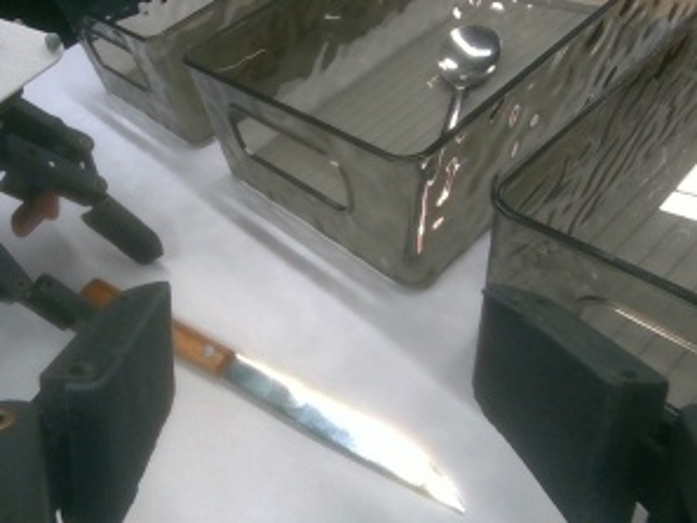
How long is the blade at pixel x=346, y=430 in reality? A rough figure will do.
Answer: around 4 inches
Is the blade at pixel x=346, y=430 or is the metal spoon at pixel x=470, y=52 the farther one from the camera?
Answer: the metal spoon
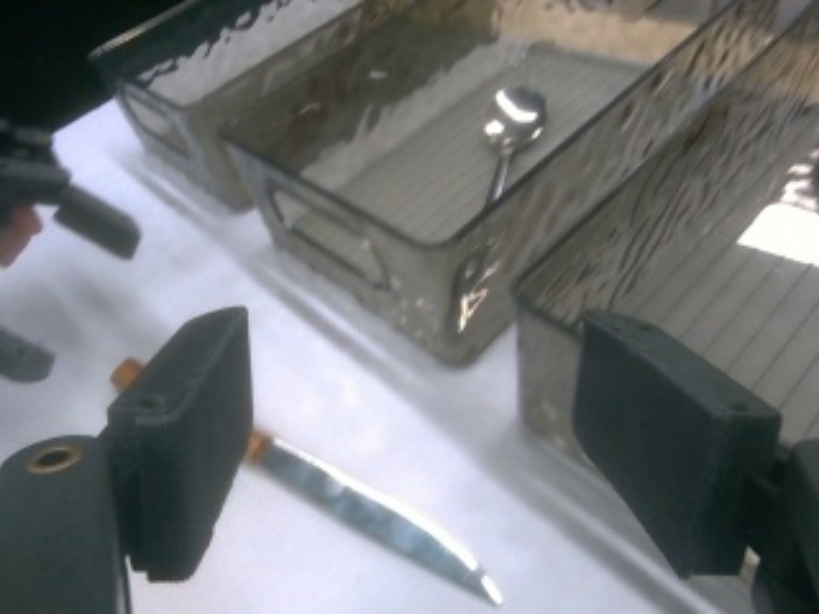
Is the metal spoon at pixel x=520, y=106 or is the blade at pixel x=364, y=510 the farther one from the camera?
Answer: the metal spoon
